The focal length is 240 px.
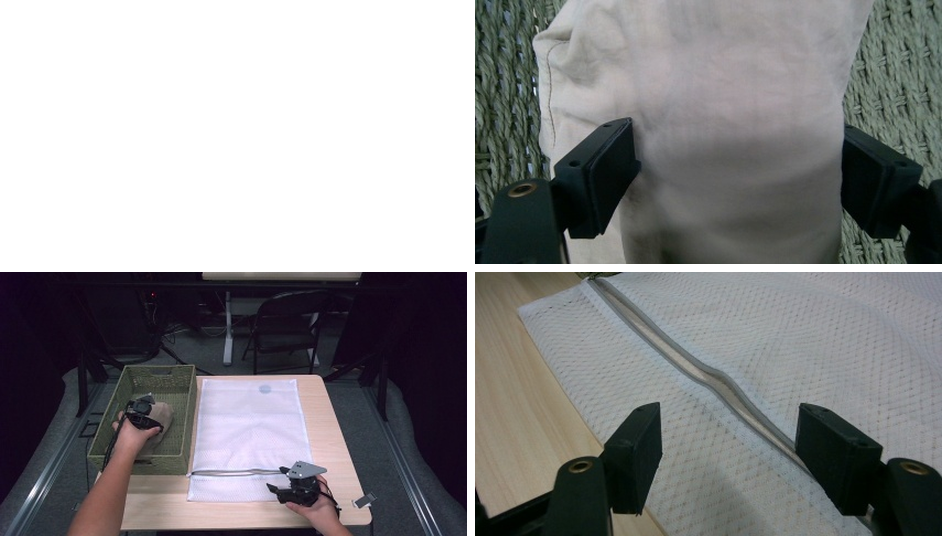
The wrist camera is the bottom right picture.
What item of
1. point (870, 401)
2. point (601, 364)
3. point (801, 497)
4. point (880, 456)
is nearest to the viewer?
point (880, 456)

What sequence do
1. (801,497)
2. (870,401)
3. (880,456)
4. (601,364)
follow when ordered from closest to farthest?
(880,456), (801,497), (870,401), (601,364)

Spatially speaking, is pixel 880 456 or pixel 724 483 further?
pixel 724 483

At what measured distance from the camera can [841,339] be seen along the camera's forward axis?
0.701 ft

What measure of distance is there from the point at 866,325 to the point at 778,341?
0.090 metres

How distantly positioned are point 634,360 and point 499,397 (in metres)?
0.101

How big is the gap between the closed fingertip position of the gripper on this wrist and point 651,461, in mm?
43

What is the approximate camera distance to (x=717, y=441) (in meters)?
0.156

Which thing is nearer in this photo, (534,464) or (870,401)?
(534,464)

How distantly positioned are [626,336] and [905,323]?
26.5 centimetres

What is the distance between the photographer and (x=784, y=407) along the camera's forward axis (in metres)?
0.171

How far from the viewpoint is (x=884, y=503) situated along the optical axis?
6.3 centimetres

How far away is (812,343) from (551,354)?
8.90 inches

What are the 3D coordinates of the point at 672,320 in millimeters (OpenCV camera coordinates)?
(-34, -78, 227)

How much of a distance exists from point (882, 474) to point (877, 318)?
22.3 cm

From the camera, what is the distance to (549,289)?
0.261 metres

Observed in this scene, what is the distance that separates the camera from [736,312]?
9.28 inches

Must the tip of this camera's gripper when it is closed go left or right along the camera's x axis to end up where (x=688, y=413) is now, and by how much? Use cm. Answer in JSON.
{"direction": "left", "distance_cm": 2.2}

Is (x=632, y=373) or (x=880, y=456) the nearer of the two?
(x=880, y=456)

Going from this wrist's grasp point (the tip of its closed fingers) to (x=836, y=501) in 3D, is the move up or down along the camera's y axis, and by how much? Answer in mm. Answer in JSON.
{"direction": "down", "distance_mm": 24}

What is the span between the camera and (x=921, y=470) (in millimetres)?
62

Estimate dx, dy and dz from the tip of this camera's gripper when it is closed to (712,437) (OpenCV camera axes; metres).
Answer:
(-0.006, 0.016, 0.045)

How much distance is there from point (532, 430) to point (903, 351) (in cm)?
29.6

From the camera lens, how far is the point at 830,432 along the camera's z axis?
77mm

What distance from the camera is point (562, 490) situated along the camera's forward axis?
2.21 inches

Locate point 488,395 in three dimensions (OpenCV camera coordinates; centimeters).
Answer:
(-16.4, -0.6, 17.7)

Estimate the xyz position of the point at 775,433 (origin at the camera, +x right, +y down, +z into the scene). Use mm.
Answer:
(45, 20, 159)
